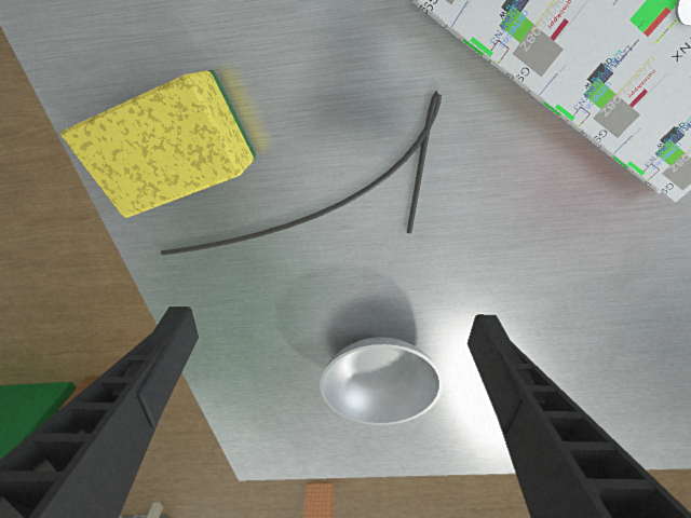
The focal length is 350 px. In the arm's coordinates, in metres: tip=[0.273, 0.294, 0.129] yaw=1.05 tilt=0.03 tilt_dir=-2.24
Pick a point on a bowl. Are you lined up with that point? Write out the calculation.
Bowl: at (381, 382)
Where the gripper would land: (346, 172)
Offset right in the image ≈ 0.044 m
Offset up in the image ≈ -0.213 m
Image right, in the arm's axes = (cos(yaw), sin(yaw)) = (cos(1.05), sin(1.05)) = (0.498, 0.867)
Image up, in the arm's axes = (-sin(yaw), cos(yaw)) = (-0.867, 0.498)
Move = offset right × image right + offset up × image up = 0.044 × (0.498, 0.867) + (-0.213) × (-0.867, 0.498) = (0.207, -0.068) m
Goal = tip + move = (0.273, 0.294) + (0.207, -0.068) = (0.480, 0.226) m
Length of the move = √(0.207² + (-0.068)²) = 0.218 m
Lined up (within 0.02 m)? 0.218 ≥ 0.02, so no
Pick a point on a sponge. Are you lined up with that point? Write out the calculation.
Sponge: at (163, 144)
Where the gripper would land: (346, 172)
Offset right in the image ≈ -0.104 m
Offset up in the image ≈ 0.022 m
Image right, in the arm's axes = (cos(yaw), sin(yaw)) = (cos(1.05), sin(1.05)) = (0.498, 0.867)
Image up, in the arm's axes = (-sin(yaw), cos(yaw)) = (-0.867, 0.498)
Move = offset right × image right + offset up × image up = -0.104 × (0.498, 0.867) + 0.022 × (-0.867, 0.498) = (-0.071, -0.079) m
Goal = tip + move = (0.273, 0.294) + (-0.071, -0.079) = (0.202, 0.215) m
Length of the move = √((-0.071)² + (-0.079)²) = 0.106 m
Lined up (within 0.02 m)? 0.106 ≥ 0.02, so no
